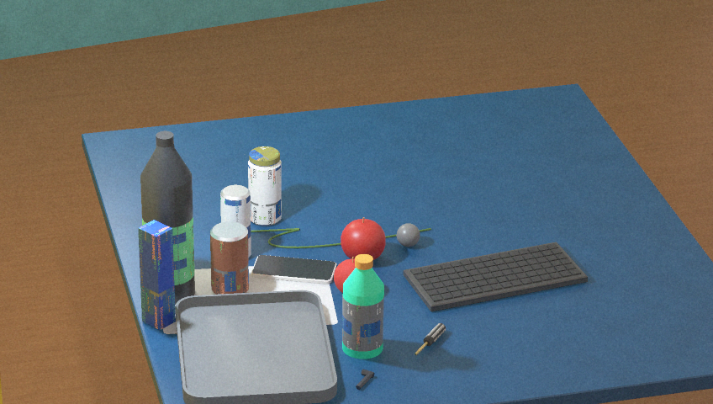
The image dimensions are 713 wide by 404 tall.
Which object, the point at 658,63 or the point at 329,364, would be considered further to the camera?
the point at 658,63

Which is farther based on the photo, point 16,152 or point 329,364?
point 16,152

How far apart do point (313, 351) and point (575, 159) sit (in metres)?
0.865

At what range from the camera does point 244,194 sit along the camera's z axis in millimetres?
3933

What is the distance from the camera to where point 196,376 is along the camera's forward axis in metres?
3.658

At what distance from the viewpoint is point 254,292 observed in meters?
3.853

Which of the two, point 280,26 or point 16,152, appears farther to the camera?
point 280,26

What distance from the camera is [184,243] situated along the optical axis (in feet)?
12.500

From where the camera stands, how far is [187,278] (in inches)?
151.44

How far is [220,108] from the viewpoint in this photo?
239.29 inches

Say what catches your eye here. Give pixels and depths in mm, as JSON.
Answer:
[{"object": "bottle", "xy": [171, 207], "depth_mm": 3763}]

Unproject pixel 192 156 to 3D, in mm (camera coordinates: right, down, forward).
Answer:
(-320, -90, 4341)

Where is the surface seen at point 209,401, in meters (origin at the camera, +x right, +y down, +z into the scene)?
(-0.237, 0.322, 3.574)

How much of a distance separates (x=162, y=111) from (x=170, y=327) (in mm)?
2323

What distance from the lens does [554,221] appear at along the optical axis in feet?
13.553

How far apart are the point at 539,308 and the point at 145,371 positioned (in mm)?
1349

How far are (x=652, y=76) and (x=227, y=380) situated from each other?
291.5cm

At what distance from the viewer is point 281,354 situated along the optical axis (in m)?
3.719
